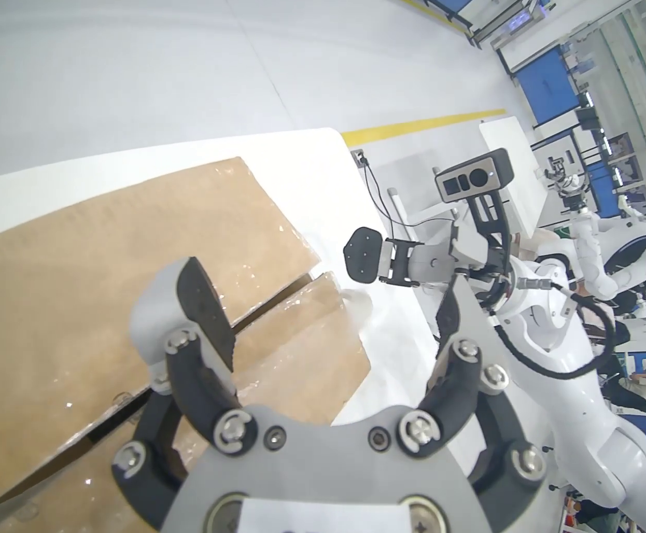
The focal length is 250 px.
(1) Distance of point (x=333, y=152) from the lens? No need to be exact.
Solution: About 51 centimeters from the camera.
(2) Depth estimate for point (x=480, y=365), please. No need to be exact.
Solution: Roughly 8 centimeters from the viewpoint.
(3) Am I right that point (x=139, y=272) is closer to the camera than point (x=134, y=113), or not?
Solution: yes
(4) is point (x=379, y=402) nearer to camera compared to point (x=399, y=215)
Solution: yes
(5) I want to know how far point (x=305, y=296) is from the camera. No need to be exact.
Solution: Somewhere near 20 centimeters.
